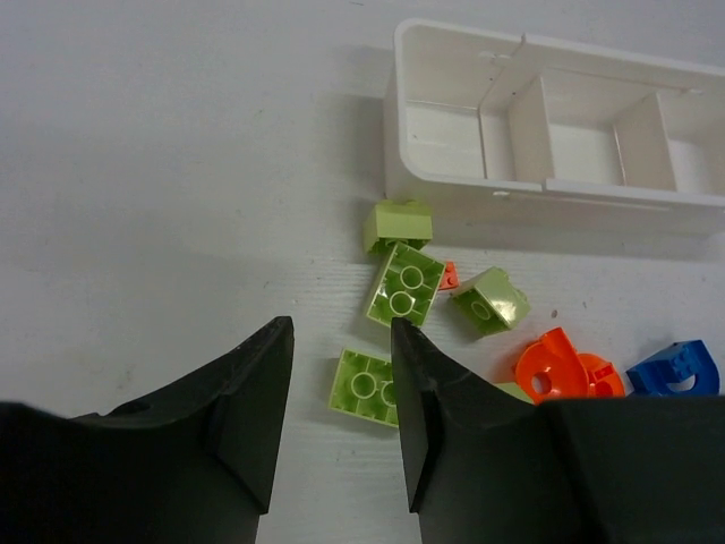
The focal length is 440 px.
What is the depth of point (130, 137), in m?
0.252
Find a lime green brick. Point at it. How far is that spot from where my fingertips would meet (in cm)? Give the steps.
Where the fingertips would meet: pixel (347, 326), depth: about 14.9 cm
Lime green brick: pixel (364, 393), depth: about 22.4 cm
Forward = object depth - fingertip depth = 22.4 - 14.9 = 7.5 cm
Right of the fingertips: about 0.5 cm
Down from the fingertips: about 4.2 cm
Total distance = sqrt(forward^2 + right^2 + down^2) = sqrt(7.5^2 + 0.5^2 + 4.2^2) = 8.6 cm
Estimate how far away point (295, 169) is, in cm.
26.9
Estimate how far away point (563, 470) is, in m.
0.035
